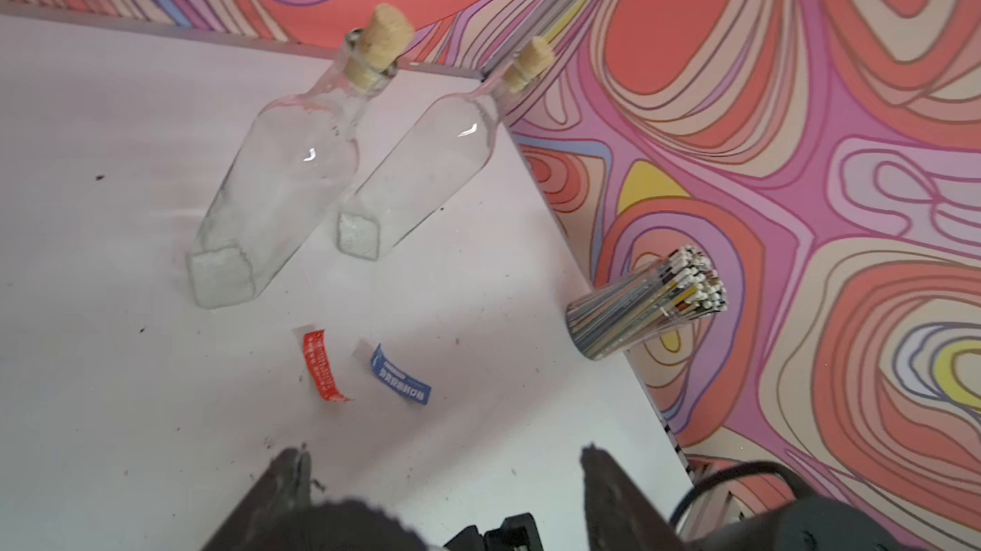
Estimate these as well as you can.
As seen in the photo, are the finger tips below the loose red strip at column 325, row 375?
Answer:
Yes.
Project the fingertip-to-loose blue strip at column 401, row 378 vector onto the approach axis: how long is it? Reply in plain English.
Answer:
27.2 centimeters along the approach axis.
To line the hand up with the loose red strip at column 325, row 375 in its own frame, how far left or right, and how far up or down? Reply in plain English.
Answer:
To line the gripper up with the loose red strip at column 325, row 375 in its own frame, it should move 10.1 centimeters to the left and 21.7 centimeters down.
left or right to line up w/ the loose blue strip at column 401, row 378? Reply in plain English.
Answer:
Confirmed: left.
